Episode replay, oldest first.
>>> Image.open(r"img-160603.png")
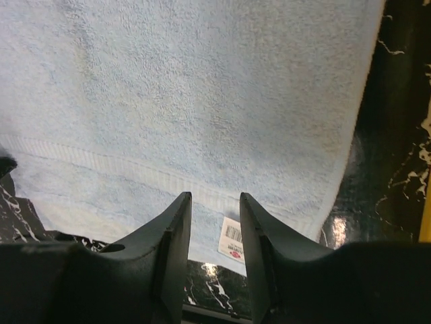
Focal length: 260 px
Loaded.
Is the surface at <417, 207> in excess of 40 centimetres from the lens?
Nope
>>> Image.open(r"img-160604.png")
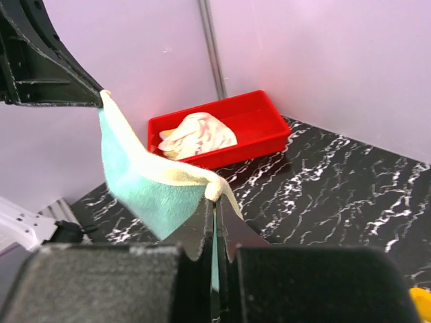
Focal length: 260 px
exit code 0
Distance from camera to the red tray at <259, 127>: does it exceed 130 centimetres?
Nope
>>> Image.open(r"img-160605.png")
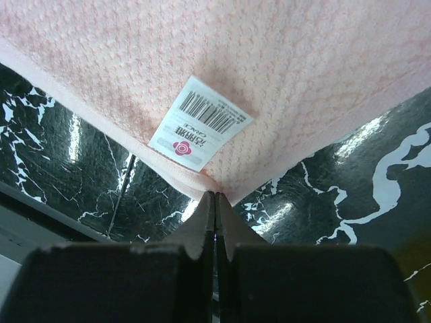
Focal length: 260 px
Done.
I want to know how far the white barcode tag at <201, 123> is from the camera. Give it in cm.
12.1 centimetres
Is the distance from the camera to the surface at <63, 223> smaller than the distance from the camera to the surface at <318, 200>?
Nope
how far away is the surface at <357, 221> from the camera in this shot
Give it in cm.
14.2 centimetres
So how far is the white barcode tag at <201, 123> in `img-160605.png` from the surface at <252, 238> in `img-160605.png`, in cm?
5.9 centimetres
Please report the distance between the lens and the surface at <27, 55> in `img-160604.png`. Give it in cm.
25.2 centimetres
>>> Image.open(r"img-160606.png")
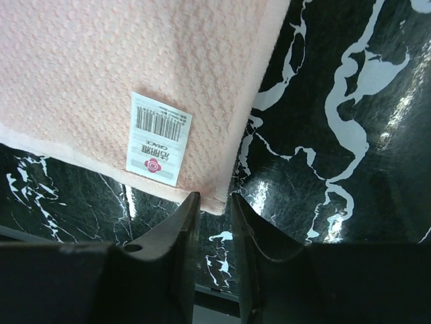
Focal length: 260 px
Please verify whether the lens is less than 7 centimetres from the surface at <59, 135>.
Nope
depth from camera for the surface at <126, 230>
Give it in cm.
21.2 centimetres
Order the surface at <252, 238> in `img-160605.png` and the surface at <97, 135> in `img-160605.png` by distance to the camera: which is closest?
The surface at <252, 238> in `img-160605.png`
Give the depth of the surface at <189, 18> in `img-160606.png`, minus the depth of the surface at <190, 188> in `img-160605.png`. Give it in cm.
-4.8 centimetres
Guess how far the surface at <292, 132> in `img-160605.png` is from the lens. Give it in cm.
11.5 centimetres
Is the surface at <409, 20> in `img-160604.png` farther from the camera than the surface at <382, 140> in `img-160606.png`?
Yep
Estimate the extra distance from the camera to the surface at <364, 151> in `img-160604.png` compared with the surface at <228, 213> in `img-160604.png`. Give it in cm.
64.2 centimetres
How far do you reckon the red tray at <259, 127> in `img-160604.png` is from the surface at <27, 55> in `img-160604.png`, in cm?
75.6 centimetres
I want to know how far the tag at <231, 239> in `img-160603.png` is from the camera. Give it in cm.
23.0 centimetres
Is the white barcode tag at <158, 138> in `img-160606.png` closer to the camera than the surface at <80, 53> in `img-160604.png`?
Yep
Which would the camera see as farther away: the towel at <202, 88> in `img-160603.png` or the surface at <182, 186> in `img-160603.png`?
The surface at <182, 186> in `img-160603.png`
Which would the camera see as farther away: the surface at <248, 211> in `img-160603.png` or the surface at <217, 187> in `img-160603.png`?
The surface at <217, 187> in `img-160603.png`
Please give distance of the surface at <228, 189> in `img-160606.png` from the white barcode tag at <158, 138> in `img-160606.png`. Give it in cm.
5.1 centimetres
